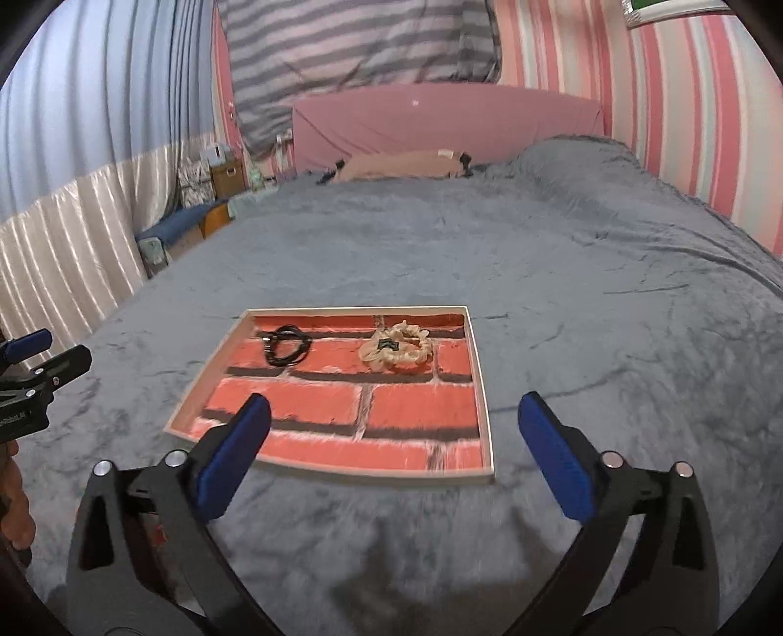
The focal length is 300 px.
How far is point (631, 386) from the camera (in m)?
0.275
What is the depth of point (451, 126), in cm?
151.0
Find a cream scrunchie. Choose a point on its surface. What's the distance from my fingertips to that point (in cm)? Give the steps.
Where the fingertips would meet: pixel (393, 394), depth ≈ 12.9 cm
Cream scrunchie: pixel (414, 347), depth ≈ 36.3 cm
Ahead = object depth − fingertip depth = 36.3 − 12.9 = 23.4 cm
Right of the fingertips ≈ 2.7 cm
Down from the fingertips ≈ 0.7 cm
Total distance = √(ahead² + right² + down²) = √(23.4² + 2.7² + 0.7²) = 23.6 cm
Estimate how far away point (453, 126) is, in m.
1.505
